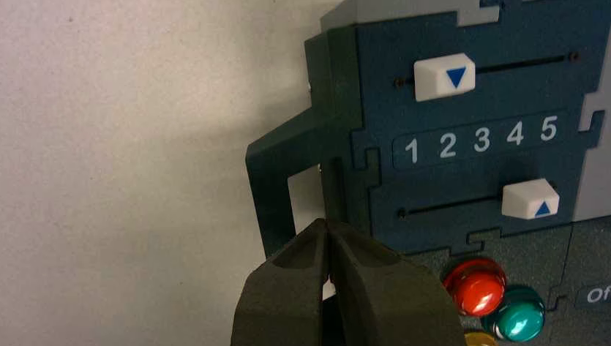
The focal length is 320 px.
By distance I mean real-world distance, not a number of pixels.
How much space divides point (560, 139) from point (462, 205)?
0.050 m

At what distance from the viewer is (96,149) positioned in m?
0.200

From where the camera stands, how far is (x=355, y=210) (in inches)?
5.34

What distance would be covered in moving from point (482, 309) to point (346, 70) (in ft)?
0.423

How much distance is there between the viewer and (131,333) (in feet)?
0.819

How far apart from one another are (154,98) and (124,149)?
3.9 centimetres

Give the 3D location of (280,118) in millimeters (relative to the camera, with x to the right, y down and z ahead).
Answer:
(-16, -35, 206)

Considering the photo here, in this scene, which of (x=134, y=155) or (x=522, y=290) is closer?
(x=522, y=290)

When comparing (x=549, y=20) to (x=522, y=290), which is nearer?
(x=549, y=20)

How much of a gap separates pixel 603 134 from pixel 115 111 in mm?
254

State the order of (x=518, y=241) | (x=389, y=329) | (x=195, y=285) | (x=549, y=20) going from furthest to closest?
(x=195, y=285) > (x=518, y=241) > (x=549, y=20) > (x=389, y=329)

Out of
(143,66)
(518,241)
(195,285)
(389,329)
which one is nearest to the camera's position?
(389,329)

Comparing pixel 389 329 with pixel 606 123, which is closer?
pixel 389 329

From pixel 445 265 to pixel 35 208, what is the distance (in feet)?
0.833

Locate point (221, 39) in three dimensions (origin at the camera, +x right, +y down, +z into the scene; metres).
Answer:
(-0.049, -0.079, 0.187)

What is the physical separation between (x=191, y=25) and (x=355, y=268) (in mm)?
166

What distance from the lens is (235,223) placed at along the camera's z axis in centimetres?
22.7

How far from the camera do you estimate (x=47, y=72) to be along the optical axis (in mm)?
182

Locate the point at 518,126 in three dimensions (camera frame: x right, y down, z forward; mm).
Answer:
(89, -20, 132)

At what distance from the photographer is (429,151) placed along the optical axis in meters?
0.131

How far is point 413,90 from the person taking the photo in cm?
12.1

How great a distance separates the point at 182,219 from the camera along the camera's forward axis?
0.728ft

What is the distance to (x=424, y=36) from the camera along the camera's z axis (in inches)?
4.52
